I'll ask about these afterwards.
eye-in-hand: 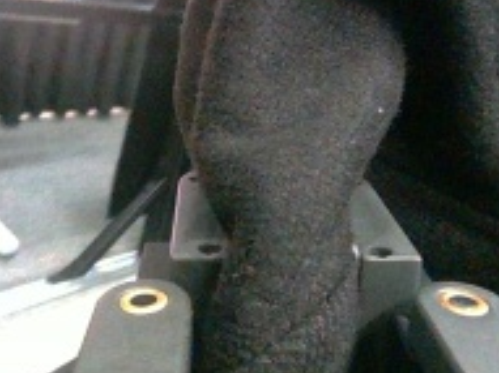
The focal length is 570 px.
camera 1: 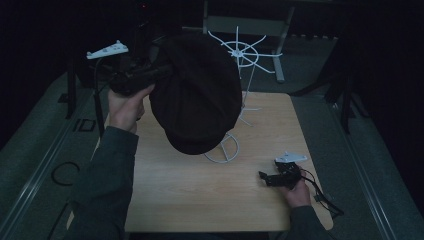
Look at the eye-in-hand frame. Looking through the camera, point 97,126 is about 8.8ft away.
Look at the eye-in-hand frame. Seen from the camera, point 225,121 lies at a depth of 0.3ft.
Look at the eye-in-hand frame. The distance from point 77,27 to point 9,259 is 3.9ft.
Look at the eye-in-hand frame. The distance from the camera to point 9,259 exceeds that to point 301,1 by 5.0ft.
